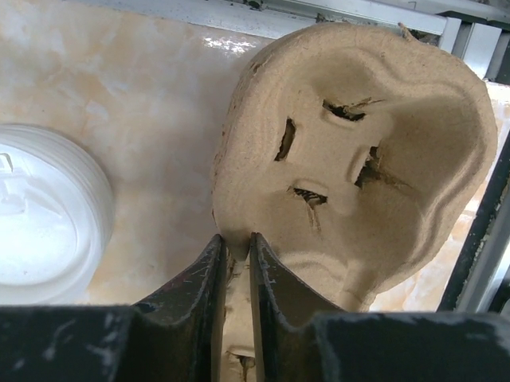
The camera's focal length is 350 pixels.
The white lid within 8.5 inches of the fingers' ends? Yep.
